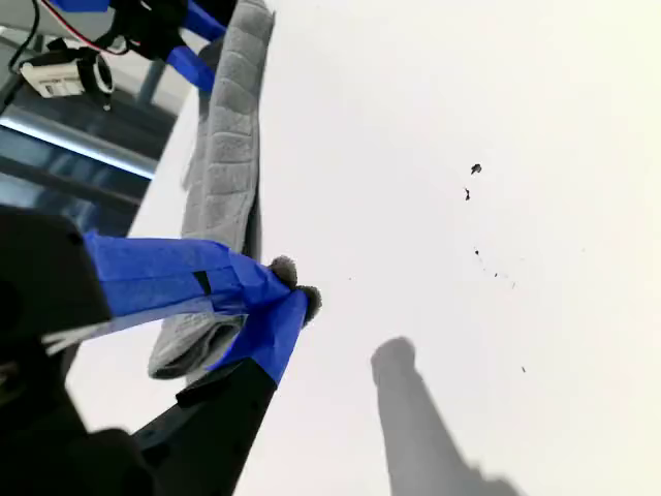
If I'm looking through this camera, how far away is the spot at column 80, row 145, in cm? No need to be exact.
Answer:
248
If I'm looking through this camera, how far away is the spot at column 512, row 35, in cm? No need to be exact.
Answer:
15
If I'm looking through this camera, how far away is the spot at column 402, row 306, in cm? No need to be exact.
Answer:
16
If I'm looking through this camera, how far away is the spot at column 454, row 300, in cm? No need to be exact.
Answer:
14
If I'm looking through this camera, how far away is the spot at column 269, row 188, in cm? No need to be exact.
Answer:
29
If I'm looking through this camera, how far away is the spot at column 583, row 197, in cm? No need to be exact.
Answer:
12
